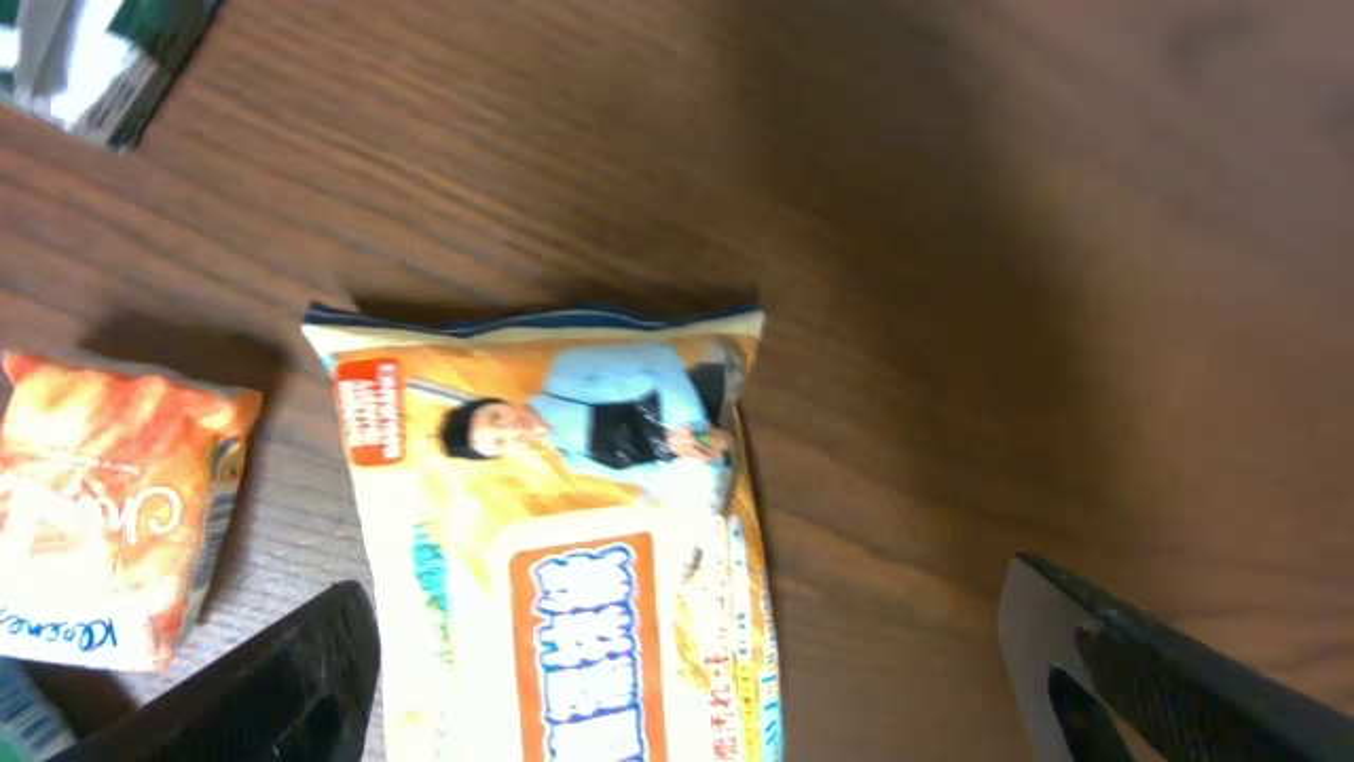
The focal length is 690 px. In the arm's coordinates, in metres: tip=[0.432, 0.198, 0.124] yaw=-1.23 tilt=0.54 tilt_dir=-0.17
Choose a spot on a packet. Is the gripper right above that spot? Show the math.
Packet: pixel (542, 426)
Spot straight below the gripper: (573, 520)
Offset right in the picture ≈ -0.009 m
Offset up in the picture ≈ 0.025 m
Picture right, in the arm's axes = (cos(yaw), sin(yaw)) = (cos(-1.23), sin(-1.23)) = (0.334, -0.942)
Picture up, in the arm's axes = (-sin(yaw), cos(yaw)) = (0.942, 0.334)
Move = offset right * picture right + offset up * picture up = -0.009 * (0.334, -0.942) + 0.025 * (0.942, 0.334) = (0.021, 0.017) m
New position = tip + move = (0.432, 0.198) + (0.021, 0.017) = (0.453, 0.215) m
Distance to move = sqrt(0.021^2 + 0.017^2) = 0.027 m
Lined up (within 0.02 m)? 0.027 >= 0.02, so no
